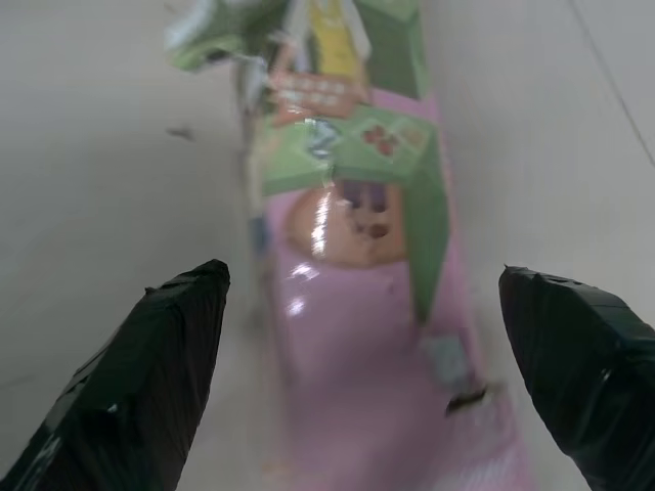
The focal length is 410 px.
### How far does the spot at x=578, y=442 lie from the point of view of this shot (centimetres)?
7.0 cm

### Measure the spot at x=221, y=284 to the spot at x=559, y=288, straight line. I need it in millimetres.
73 mm

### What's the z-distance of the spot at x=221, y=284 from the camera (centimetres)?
9.6 cm

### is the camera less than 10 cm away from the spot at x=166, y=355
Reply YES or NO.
YES

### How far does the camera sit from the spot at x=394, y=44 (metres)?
0.113 m

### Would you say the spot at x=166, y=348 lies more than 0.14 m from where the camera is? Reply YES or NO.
NO

